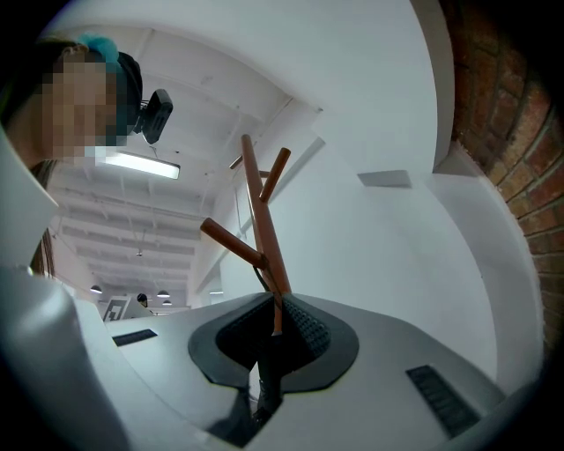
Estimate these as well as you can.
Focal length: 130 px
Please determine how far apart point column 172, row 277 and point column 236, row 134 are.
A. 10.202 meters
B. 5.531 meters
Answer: B. 5.531 meters
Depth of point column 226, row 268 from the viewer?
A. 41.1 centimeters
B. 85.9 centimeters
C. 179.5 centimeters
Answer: C. 179.5 centimeters
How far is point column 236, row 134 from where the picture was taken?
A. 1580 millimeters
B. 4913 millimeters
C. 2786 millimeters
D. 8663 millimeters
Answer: A. 1580 millimeters
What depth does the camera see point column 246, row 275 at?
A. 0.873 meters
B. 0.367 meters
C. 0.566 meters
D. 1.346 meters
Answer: D. 1.346 meters
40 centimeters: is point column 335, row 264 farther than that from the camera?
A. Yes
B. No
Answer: A. Yes
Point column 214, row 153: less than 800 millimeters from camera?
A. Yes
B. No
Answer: B. No
